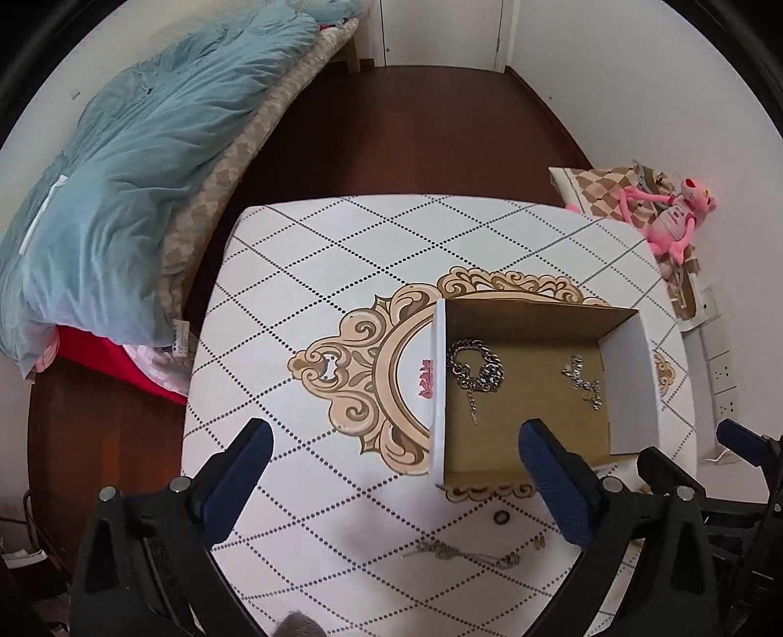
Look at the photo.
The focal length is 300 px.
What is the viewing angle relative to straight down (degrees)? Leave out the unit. 25
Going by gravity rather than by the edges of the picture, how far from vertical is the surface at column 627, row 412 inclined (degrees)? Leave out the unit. 0
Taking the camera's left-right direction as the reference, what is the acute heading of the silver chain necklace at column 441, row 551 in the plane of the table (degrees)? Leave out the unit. 14
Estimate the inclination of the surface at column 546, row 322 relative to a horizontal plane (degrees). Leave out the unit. 87
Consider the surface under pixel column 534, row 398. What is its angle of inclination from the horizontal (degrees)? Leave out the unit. 1
